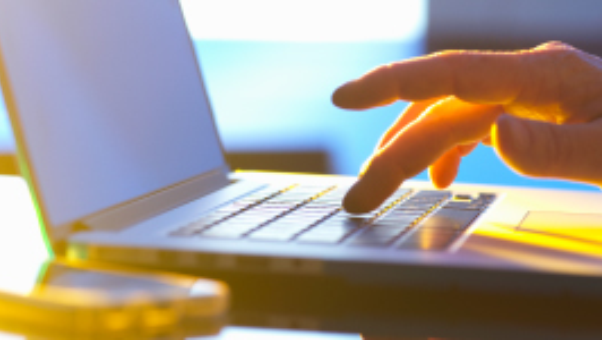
By my estimate, the laptop hinge is 0.668 meters from the camera.
The camera sees the laptop keyboard at a depth of 0.599 meters.
The z-distance from the camera to point (73, 243) is 0.558 meters.
Of point (299, 273) and point (582, 107), the more remote from the camera is point (582, 107).
